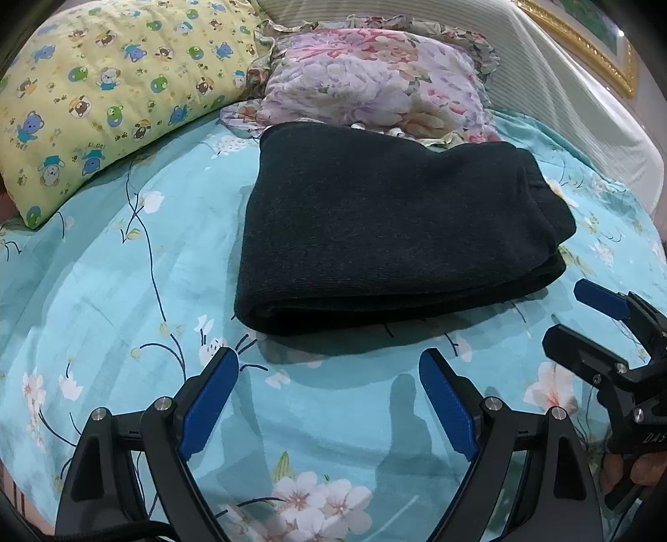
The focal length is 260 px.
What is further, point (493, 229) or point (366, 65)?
point (366, 65)

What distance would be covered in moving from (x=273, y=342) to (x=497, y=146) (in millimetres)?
223

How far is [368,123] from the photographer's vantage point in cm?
32.4

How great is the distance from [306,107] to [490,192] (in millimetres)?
297

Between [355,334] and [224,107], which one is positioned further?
[224,107]

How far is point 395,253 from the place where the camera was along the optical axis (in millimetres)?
114

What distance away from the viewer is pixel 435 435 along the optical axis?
0.102m

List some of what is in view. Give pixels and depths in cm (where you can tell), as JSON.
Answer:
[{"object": "yellow bear-print pillow", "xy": [109, 92]}, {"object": "turquoise floral bedsheet", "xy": [104, 284]}, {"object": "black pants", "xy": [392, 225], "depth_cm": 12.5}, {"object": "floral frilled pillow", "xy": [367, 79], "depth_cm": 28.9}]

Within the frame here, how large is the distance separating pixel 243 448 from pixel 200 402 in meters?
0.043

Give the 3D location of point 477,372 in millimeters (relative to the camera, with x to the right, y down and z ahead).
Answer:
(88, 54, 126)

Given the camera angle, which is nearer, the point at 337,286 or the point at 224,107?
the point at 337,286

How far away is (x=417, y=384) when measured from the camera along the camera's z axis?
122mm

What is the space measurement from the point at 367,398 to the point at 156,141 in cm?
41.5

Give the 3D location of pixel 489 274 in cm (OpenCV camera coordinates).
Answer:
(8.6, -0.3, 11.8)

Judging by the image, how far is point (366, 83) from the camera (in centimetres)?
29.0

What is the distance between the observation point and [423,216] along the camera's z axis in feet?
0.437

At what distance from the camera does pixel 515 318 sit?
154 mm

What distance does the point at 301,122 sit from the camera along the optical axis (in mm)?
168
